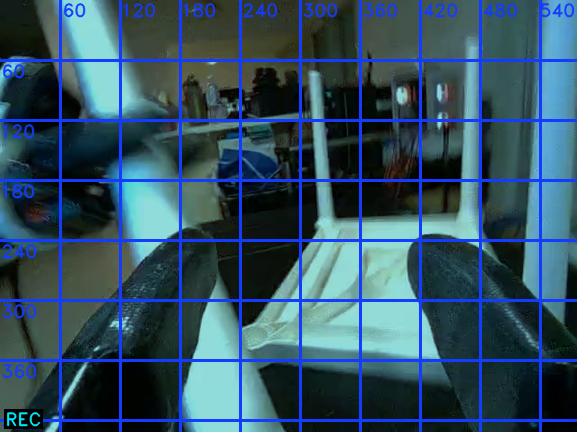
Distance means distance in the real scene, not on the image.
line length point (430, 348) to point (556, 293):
18.3 cm.
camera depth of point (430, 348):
48.2 cm.
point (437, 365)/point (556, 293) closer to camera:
Point (556, 293).
